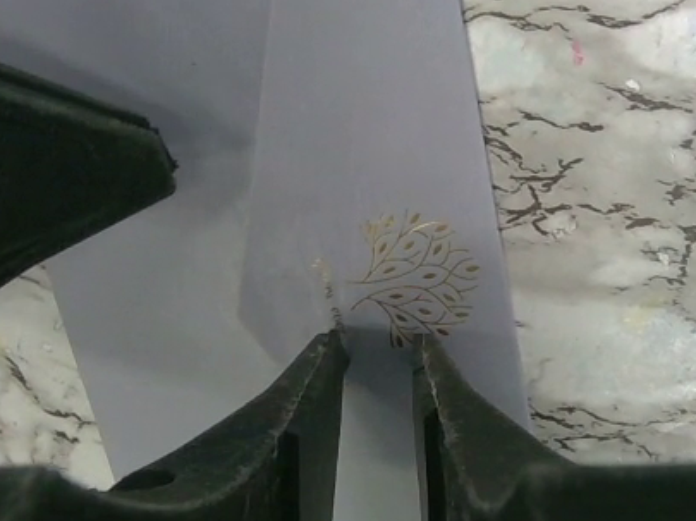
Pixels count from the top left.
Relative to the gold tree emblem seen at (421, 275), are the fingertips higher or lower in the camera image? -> lower
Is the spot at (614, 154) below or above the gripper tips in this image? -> above
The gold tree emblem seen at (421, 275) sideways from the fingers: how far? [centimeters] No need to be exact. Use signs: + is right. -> +1
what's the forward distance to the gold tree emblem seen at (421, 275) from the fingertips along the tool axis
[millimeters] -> 11
